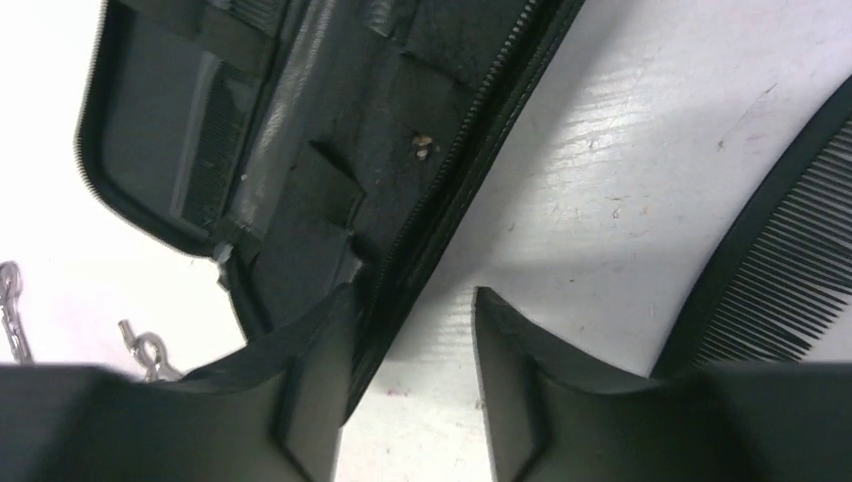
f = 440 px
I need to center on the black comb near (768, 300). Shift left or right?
That's right.
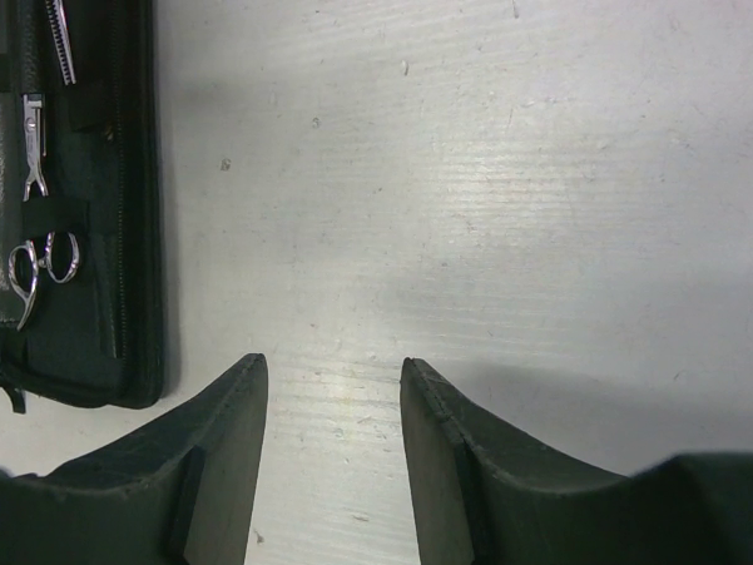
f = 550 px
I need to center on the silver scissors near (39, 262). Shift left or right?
That's left.
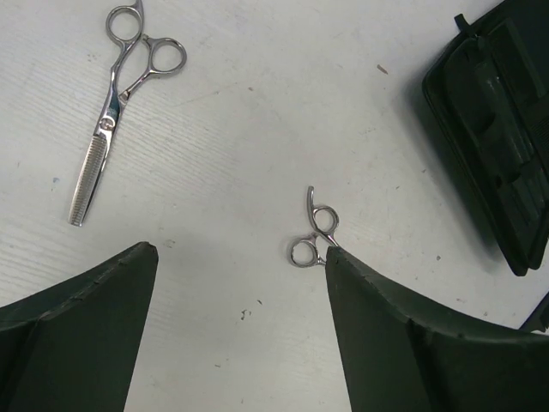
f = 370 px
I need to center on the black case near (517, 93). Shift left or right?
That's right.
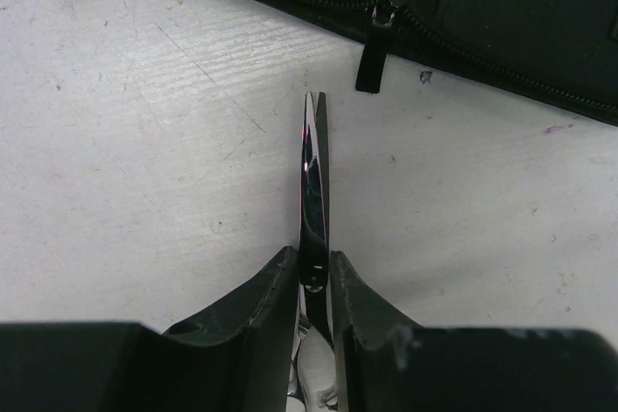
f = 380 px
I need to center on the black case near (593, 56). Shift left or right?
That's right.
